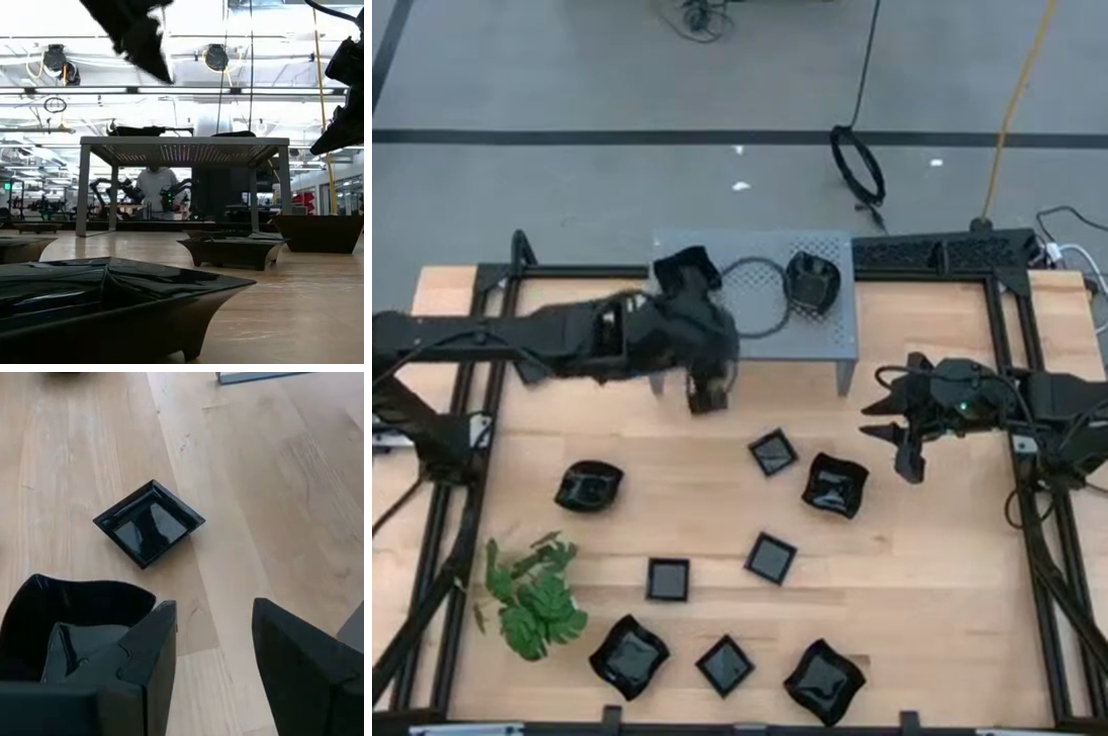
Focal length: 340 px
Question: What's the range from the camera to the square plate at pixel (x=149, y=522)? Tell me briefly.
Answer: The camera is 27.3 cm from the square plate at pixel (x=149, y=522).

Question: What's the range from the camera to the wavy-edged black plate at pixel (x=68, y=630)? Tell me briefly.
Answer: The camera is 22.7 cm from the wavy-edged black plate at pixel (x=68, y=630).

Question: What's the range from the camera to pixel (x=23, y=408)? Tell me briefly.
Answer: The camera is 37.4 cm from pixel (x=23, y=408).

